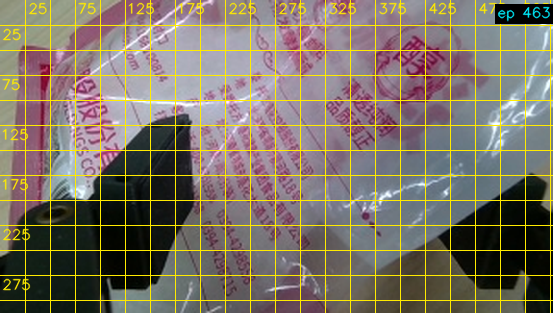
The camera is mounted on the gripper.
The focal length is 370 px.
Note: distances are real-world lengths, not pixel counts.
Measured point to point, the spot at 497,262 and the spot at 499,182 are 1.9 cm apart.
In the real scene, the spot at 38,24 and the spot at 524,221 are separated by 24.5 cm, point to point.
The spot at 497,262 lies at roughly 7.2 cm from the camera.
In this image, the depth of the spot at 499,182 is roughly 6.4 cm.
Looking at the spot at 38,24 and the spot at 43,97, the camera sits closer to the spot at 43,97.
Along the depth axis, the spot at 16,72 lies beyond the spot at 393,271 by 8.8 cm.
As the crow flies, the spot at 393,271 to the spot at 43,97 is 15.9 cm.
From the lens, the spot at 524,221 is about 6.9 cm away.
